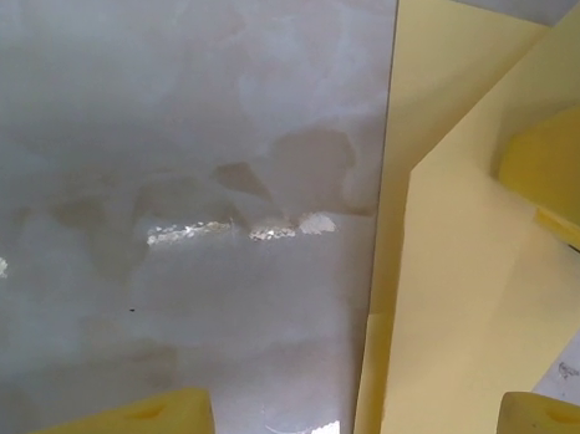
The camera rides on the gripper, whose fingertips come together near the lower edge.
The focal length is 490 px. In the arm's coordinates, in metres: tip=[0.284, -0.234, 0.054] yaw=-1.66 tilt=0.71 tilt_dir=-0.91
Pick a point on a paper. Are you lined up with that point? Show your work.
Paper: pixel (487, 292)
Going straight down, the gripper lands at: (273, 365)
Offset right in the picture ≈ 0.076 m
Offset up in the picture ≈ 0.016 m
Picture right, in the arm's axes = (cos(yaw), sin(yaw)) = (cos(-1.66), sin(-1.66)) = (-0.089, -0.996)
Picture up, in the arm's axes = (-sin(yaw), cos(yaw)) = (0.996, -0.089)
Move = offset right · picture right + offset up · picture up = 0.076 · (-0.089, -0.996) + 0.016 · (0.996, -0.089) = (0.009, -0.077) m
Goal = tip + move = (0.284, -0.234) + (0.009, -0.077) = (0.293, -0.311) m
Distance to move = √(0.009² + (-0.077)²) = 0.078 m
Lined up (within 0.02 m)? 0.078 ≥ 0.02, so no
